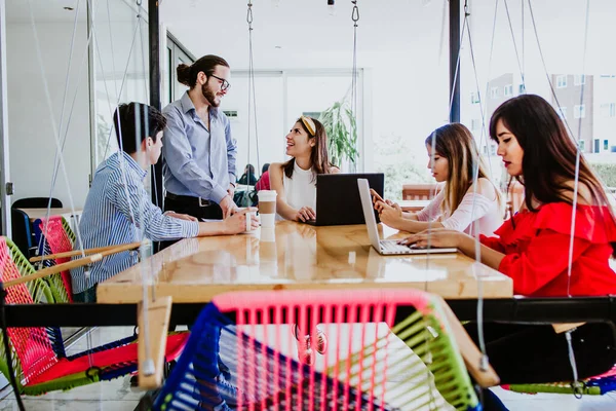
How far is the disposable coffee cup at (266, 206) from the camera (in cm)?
219.1
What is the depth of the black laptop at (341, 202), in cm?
235.0
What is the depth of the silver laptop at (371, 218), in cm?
158.9
